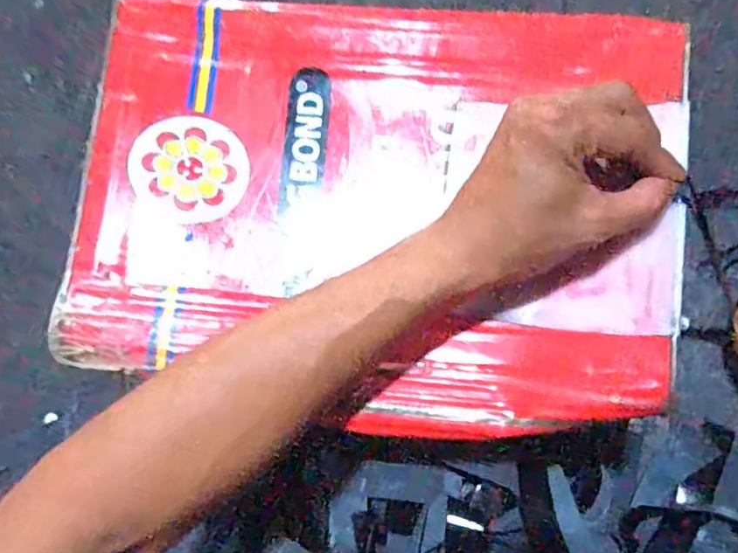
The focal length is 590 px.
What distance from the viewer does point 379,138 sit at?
0.38 m

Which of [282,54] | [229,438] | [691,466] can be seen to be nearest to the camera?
[229,438]

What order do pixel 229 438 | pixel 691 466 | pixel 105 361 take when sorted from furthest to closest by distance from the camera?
pixel 691 466 > pixel 105 361 > pixel 229 438

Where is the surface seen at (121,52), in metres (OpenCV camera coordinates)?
(-0.148, -0.133, 0.392)

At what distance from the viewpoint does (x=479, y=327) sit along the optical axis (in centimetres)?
34.7

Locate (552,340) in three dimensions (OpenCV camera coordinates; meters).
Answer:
(0.105, 0.037, 0.330)

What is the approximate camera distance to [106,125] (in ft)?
1.26

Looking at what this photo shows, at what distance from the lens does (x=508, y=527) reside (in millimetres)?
420

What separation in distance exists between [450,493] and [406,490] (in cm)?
3.5

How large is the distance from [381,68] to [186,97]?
4.80 inches

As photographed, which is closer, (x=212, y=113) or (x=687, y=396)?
(x=212, y=113)

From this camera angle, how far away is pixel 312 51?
38.8 centimetres

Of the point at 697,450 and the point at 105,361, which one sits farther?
the point at 697,450

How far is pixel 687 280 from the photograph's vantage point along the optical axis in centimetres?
52.4

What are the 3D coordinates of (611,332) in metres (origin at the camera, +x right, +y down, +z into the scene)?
(0.134, 0.031, 0.315)

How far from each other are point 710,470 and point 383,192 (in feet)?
1.18

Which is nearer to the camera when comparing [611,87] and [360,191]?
[611,87]

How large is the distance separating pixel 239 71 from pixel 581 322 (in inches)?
10.26

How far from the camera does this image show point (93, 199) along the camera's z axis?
0.37 m

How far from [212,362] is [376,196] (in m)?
0.15

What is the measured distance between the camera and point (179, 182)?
0.38m

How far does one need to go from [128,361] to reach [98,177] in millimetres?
110

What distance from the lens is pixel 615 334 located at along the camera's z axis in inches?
12.35
